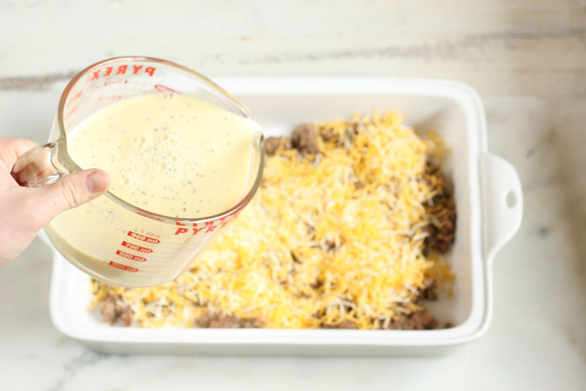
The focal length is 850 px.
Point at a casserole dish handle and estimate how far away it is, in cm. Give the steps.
Location: (500, 204)
Endpoints: (490, 259), (501, 158)
Apparent span = √((501 − 490)² + (259 − 158)²) = 102 px
True span ≈ 8.0 cm
Distance = focal length × true span ÷ apparent span = 850 × 8.0 ÷ 102 = 66.7 cm
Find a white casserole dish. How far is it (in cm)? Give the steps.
Location: (465, 254)
Endpoints: (75, 338), (500, 159)
Apparent span = √((500 − 75)² + (338 − 159)²) = 461 px
True span ≈ 36.8 cm
Distance = focal length × true span ÷ apparent span = 850 × 36.8 ÷ 461 = 67.9 cm
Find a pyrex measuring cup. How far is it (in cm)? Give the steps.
Location: (109, 215)
Endpoints: (127, 57), (129, 285)
Apparent span = √((129 − 127)² + (285 − 57)²) = 228 px
True span ≈ 14.6 cm
Distance = focal length × true span ÷ apparent span = 850 × 14.6 ÷ 228 = 54.4 cm
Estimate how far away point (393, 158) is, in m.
0.72
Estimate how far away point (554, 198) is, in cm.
76.9
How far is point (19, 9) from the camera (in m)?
0.84
